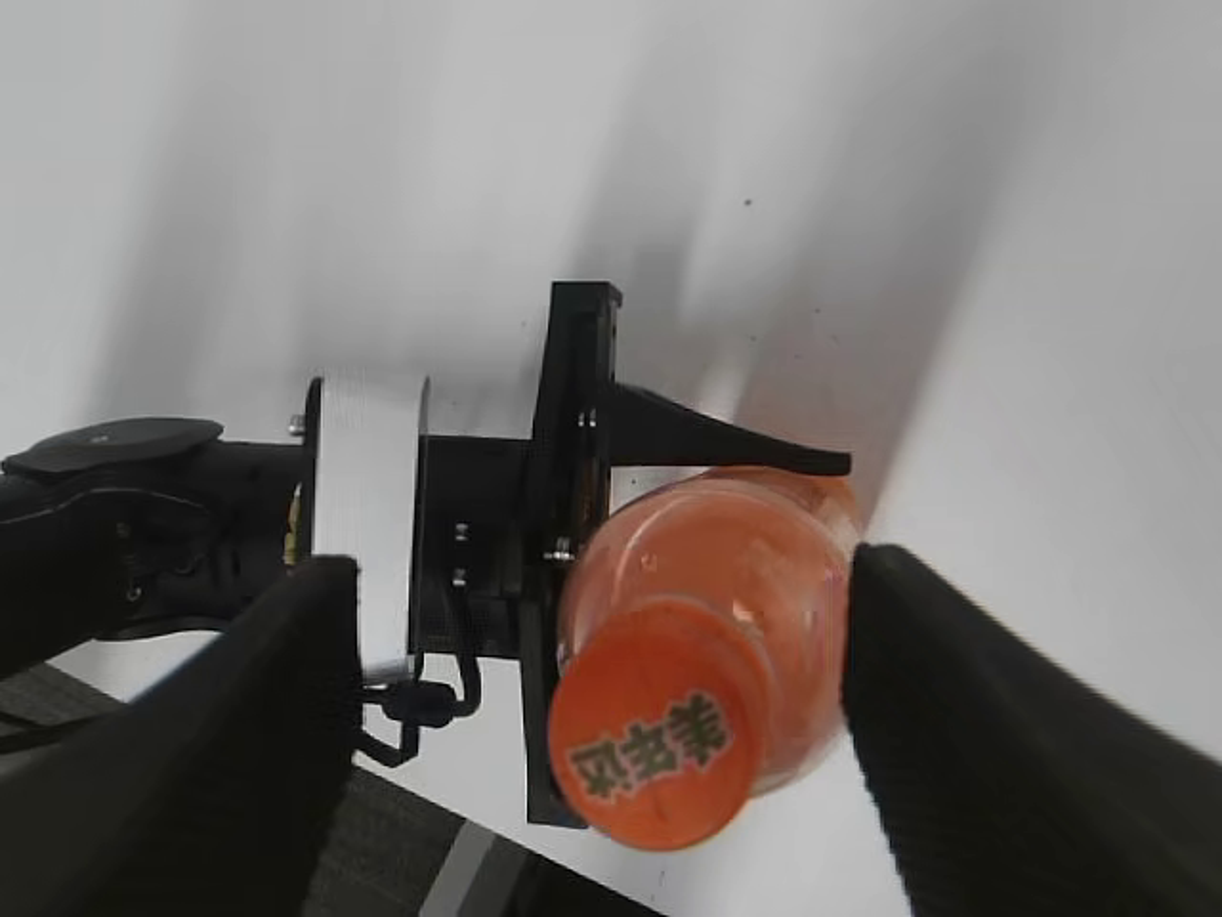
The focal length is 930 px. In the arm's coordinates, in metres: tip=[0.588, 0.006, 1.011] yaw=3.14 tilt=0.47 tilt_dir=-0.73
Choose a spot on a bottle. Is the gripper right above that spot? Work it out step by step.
Bottle: pixel (707, 597)
Where the gripper would land: (692, 541)
Error right in the picture ~ 0.006 m
Error up in the picture ~ -0.006 m
Picture right, in the arm's axes = (cos(yaw), sin(yaw)) = (cos(3.14), sin(3.14)) = (-1.000, 0.002)
Picture up, in the arm's axes = (-sin(yaw), cos(yaw)) = (-0.002, -1.000)
Move = error right * picture right + error up * picture up = 0.006 * (-1.000, 0.002) + (-0.006) * (-0.002, -1.000) = (-0.006, 0.006) m
New position = tip + move = (0.588, 0.006) + (-0.006, 0.006) = (0.582, 0.012) m
Distance to move = sqrt((-0.006)**2 + 0.006**2) = 0.008 m
Lined up (within 0.02 m)? 0.008 < 0.02, so yes
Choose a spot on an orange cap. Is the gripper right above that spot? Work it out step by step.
Orange cap: pixel (655, 730)
Where the gripper would land: (692, 541)
Error right in the picture ~ 0.005 m (measured in the arm's xy plane; from this camera angle, the point appears left of the landing spot)
Error up in the picture ~ -0.016 m
Picture right, in the arm's axes = (cos(yaw), sin(yaw)) = (cos(3.14), sin(3.14)) = (-1.000, 0.002)
Picture up, in the arm's axes = (-sin(yaw), cos(yaw)) = (-0.002, -1.000)
Move = error right * picture right + error up * picture up = 0.005 * (-1.000, 0.002) + (-0.016) * (-0.002, -1.000) = (-0.005, 0.016) m
New position = tip + move = (0.588, 0.006) + (-0.005, 0.016) = (0.583, 0.022) m
Distance to move = sqrt((-0.005)**2 + 0.016**2) = 0.017 m
Lined up (within 0.02 m)? 0.017 < 0.02, so yes
